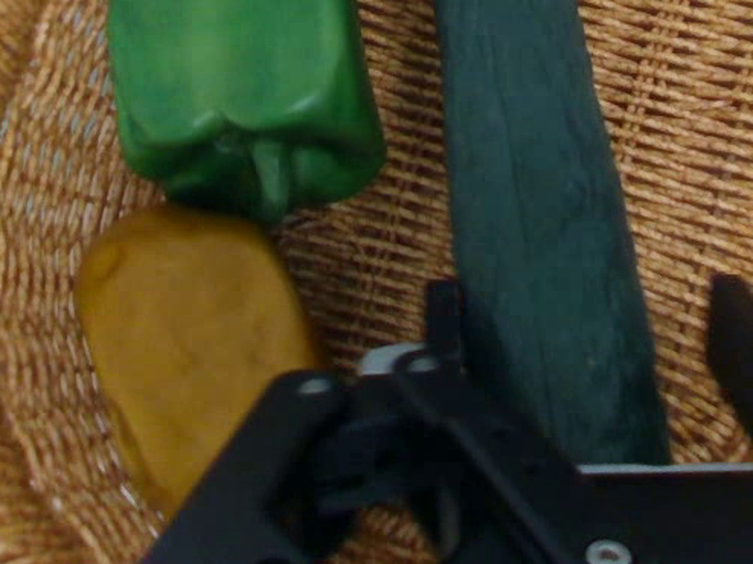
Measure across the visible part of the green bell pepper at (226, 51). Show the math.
Real size ~ 6.0 cm
Opposite edges: (110, 73), (358, 28)
Apparent size = sqrt((358 - 110)**2 + (73 - 28)**2) = 252 px
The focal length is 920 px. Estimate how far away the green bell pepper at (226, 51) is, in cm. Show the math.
Depth = focal length * real size / apparent size = 920 * 6.0 / 252 = 21.9 cm
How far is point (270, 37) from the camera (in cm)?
21.9
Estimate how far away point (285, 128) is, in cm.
21.8
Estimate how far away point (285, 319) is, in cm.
21.9
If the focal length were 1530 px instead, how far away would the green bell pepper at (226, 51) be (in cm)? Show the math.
Depth = focal length * real size / apparent size = 1530 * 6.0 / 252 = 36.4 cm
